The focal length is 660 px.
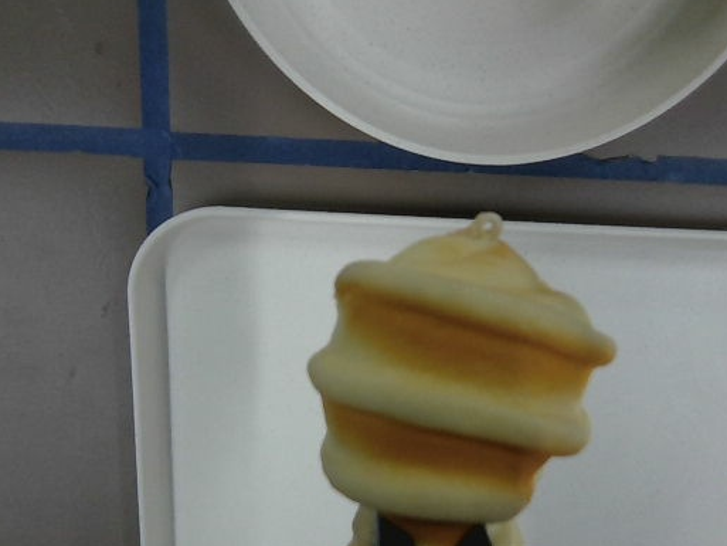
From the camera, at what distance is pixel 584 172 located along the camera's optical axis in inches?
9.83

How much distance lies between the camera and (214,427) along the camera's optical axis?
0.882 feet

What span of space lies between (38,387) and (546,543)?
0.22 metres

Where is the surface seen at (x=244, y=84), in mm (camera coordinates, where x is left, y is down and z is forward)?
(43, -67, 239)

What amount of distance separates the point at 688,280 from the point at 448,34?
0.438 ft

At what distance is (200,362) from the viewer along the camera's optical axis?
0.26 meters

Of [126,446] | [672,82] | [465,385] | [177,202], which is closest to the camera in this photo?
[465,385]

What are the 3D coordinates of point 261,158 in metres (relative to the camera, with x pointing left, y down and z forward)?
(0.038, -0.042, 0.245)

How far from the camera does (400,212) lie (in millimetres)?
252

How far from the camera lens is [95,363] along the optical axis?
0.26 metres

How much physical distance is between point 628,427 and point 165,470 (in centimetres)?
19.4

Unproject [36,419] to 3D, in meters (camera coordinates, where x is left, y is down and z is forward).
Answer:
(0.133, 0.059, 0.268)

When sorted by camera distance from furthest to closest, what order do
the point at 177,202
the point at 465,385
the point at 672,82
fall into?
the point at 177,202 → the point at 672,82 → the point at 465,385

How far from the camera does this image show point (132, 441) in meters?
0.27

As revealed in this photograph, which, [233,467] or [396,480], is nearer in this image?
[396,480]

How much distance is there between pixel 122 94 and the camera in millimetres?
239

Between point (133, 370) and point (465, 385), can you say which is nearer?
point (465, 385)

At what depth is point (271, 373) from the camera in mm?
264

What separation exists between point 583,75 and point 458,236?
0.419 feet

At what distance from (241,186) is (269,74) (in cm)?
4.2

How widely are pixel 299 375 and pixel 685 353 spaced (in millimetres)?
157

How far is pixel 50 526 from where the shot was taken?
281 mm

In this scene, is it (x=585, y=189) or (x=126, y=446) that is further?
(x=126, y=446)
